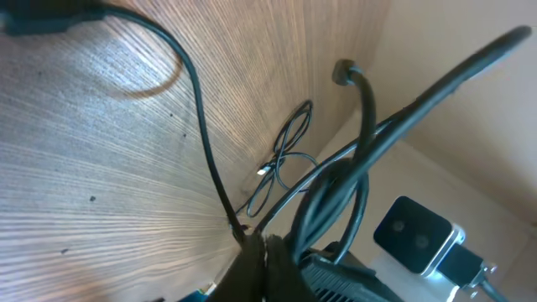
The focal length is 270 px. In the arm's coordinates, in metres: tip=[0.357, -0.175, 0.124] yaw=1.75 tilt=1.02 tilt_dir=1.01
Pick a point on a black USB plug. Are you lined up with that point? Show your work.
Black USB plug: at (34, 17)
Going straight down, the gripper lands at: (60, 63)
Gap right in the image ≈ 0.005 m (as if seen from straight overhead; perspective puts the point's pixel left of the landing spot)
Gap up in the image ≈ 0.024 m
Image right, in the arm's axes = (cos(yaw), sin(yaw)) = (cos(1.75), sin(1.75)) = (-0.178, 0.984)
Image up, in the arm's axes = (-sin(yaw), cos(yaw)) = (-0.984, -0.178)
Move = gap right · image right + gap up · image up = 0.005 · (-0.178, 0.984) + 0.024 · (-0.984, -0.178) = (-0.025, 0.001) m
Goal = tip + move = (0.357, -0.175) + (-0.025, 0.001) = (0.332, -0.174) m
Length of the move = √((-0.025)² + 0.001²) = 0.025 m
Lined up (within 0.02 m)? 0.025 ≥ 0.02, so no
